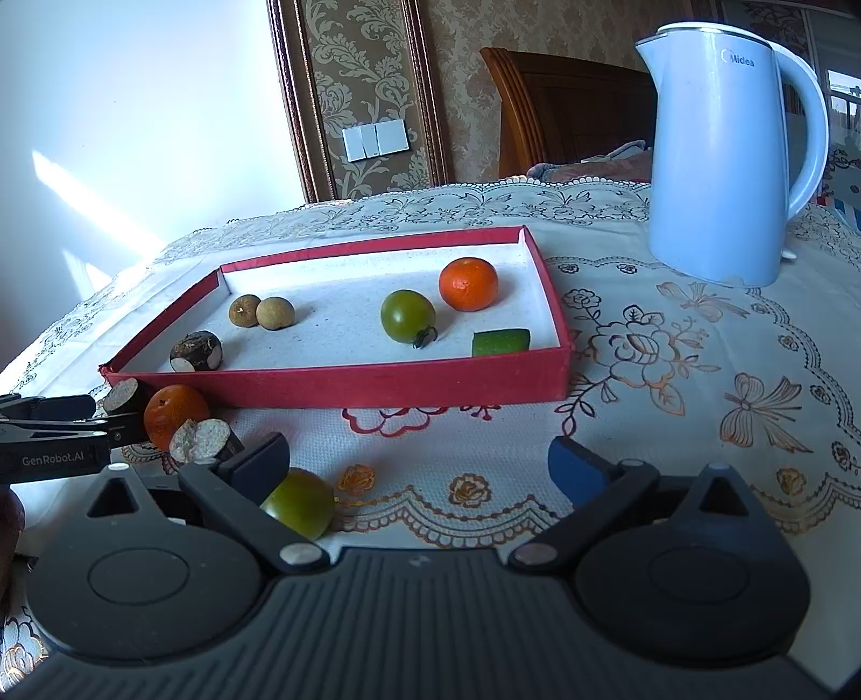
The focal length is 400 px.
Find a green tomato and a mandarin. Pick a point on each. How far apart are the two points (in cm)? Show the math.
Green tomato: at (300, 501), depth ≈ 14.0 cm
Mandarin: at (468, 284), depth ≈ 27.0 cm
Offset across the image ≈ 12.7 cm
Depth offset = 27.0 - 14.0 = 13.0 cm
Total distance = √(offset across the image² + depth offset²) = √(12.7² + 13.0²) = 18.2 cm
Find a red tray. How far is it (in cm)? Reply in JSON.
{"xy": [345, 385], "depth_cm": 20.5}
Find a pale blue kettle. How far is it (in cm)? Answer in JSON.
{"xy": [721, 146], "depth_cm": 22.7}
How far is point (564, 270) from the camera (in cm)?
32.2
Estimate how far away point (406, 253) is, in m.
0.36
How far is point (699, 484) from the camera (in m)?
0.07
